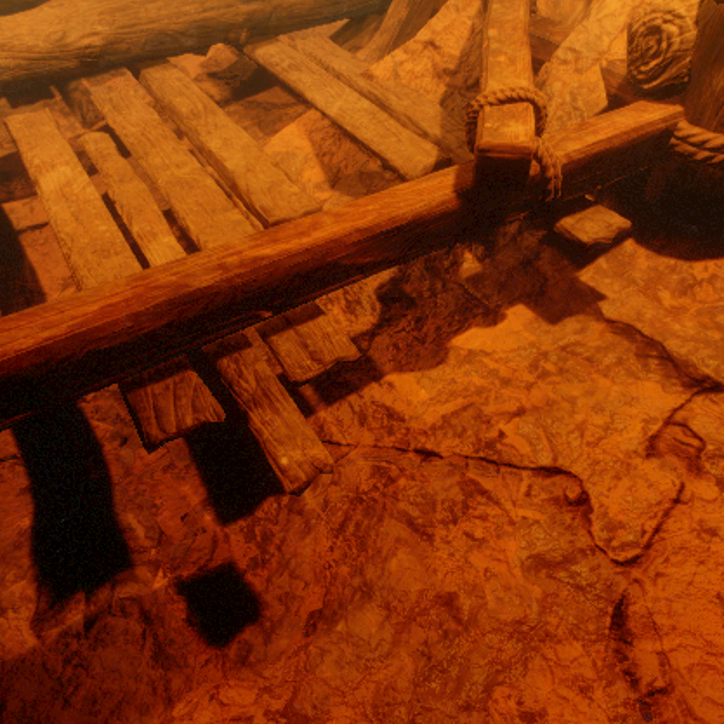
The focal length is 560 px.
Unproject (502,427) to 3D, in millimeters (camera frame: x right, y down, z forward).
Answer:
(534, 262, 2102)

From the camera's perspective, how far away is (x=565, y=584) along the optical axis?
1644mm

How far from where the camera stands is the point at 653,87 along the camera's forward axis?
94.1 inches

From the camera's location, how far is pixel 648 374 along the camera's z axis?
7.15ft

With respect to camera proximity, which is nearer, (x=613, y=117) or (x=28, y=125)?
(x=613, y=117)

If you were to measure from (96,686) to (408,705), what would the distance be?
0.96m

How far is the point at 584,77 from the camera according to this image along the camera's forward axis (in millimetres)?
2860

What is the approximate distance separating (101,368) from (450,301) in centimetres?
163

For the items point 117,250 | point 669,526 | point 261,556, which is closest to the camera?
point 669,526

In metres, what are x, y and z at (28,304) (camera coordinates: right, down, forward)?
(-1.98, -0.32, 3.36)

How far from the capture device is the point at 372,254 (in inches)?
77.5

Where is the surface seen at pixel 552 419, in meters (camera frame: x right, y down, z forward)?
(0.72, 0.23, 2.10)

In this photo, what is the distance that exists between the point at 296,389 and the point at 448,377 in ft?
2.23

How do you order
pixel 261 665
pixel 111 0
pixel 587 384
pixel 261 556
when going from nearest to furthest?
1. pixel 261 665
2. pixel 261 556
3. pixel 587 384
4. pixel 111 0

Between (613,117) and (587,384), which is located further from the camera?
(613,117)

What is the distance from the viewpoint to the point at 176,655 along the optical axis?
1653mm

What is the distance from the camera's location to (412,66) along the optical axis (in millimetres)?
3383

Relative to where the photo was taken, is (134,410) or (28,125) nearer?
(134,410)

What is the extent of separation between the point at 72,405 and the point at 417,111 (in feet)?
7.52

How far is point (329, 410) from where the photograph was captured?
2.41m

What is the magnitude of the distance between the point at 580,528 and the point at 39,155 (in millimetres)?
3065

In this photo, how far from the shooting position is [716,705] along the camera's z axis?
1.35 metres

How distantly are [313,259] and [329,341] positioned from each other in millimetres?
270
